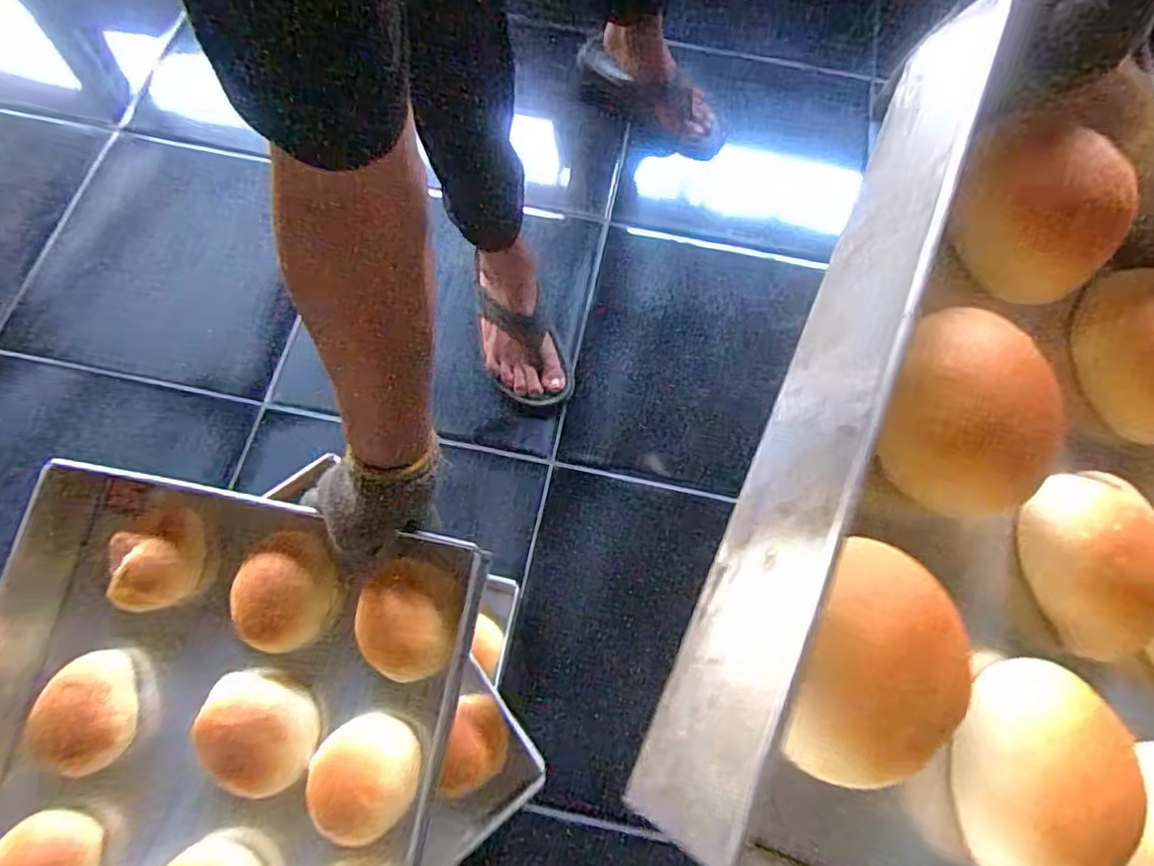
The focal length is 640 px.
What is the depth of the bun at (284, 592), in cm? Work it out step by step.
Endpoints: (284, 530), (284, 653)
Actual span ≈ 11.0 cm
Apparent span = 653 - 530 = 123 px
Distance from the camera = focal length · actual span / apparent span = 640 · 11.0 / 123 = 57.2 cm
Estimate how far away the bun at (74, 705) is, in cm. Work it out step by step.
Endpoints: (82, 655), (82, 777)
Actual span ≈ 10.9 cm
Apparent span = 777 - 655 = 122 px
Distance from the camera = focal length · actual span / apparent span = 640 · 10.9 / 122 = 57.2 cm
